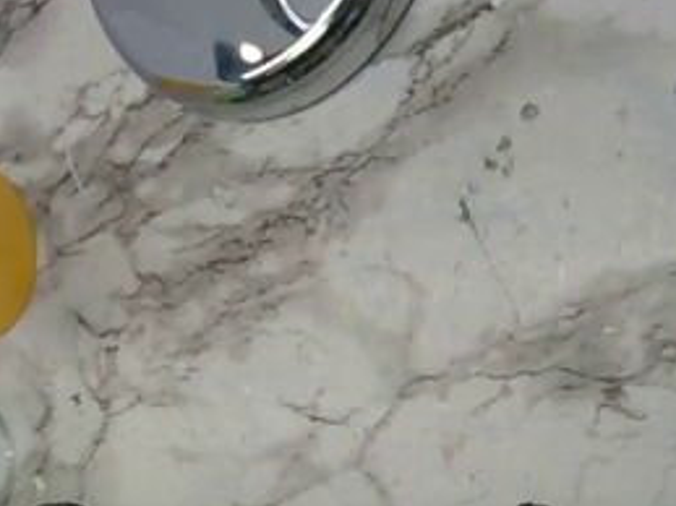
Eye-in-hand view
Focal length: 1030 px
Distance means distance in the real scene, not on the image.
**I'm wondering how far point (437,457) is from point (238,152).**
13.2cm

**What's the 3D distance point (645,275) to point (416,462)?**
9.7cm

**Which is closest to the camera between point (645,275) and point (238,152)?**
point (645,275)

**What's the straight distance from point (450,491) over to point (304,410)?**
6.2cm

